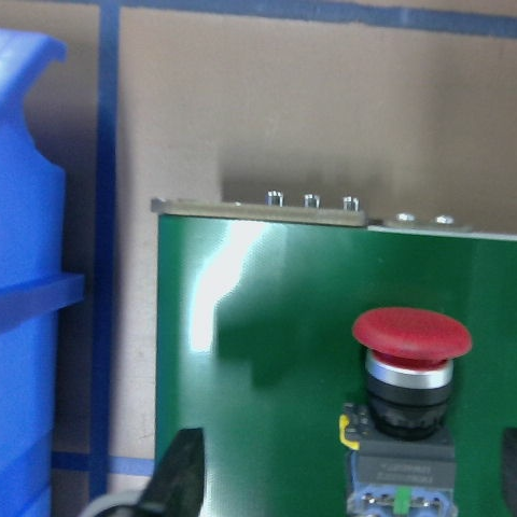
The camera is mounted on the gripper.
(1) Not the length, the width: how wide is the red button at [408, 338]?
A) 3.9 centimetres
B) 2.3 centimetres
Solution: B
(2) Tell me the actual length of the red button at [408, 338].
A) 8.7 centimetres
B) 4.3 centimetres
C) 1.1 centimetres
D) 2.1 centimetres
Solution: B
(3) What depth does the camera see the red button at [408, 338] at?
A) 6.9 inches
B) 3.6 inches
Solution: A
